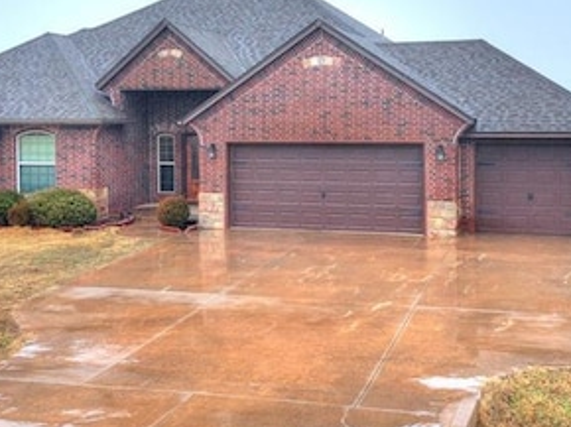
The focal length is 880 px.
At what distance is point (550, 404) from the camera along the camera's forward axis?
9.32 m

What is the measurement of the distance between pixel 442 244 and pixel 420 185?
202cm

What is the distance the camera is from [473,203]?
22.2m

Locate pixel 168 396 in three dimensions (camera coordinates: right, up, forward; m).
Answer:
(-1.25, -1.94, 9.40)

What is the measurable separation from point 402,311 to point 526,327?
1837mm

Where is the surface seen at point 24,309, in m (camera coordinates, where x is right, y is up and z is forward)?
(-4.05, -1.49, 13.53)

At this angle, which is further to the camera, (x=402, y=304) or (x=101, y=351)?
(x=402, y=304)

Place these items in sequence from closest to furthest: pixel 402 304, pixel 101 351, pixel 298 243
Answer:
pixel 101 351
pixel 402 304
pixel 298 243

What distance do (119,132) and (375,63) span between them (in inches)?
320

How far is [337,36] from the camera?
21376 millimetres

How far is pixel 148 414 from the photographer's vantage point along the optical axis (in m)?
8.86

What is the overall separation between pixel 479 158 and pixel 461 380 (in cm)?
1298

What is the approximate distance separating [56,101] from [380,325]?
15.3 m

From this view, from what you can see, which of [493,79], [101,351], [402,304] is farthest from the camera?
[493,79]

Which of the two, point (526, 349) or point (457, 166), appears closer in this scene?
point (526, 349)

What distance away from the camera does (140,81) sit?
24898mm

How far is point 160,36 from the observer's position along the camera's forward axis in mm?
24591

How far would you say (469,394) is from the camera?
9466 millimetres

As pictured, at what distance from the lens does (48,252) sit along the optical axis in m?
19.2

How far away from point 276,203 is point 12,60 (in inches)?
411

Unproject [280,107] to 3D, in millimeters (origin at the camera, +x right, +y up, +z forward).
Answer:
(-133, 2684, 22081)

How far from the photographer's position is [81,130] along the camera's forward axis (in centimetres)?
2401
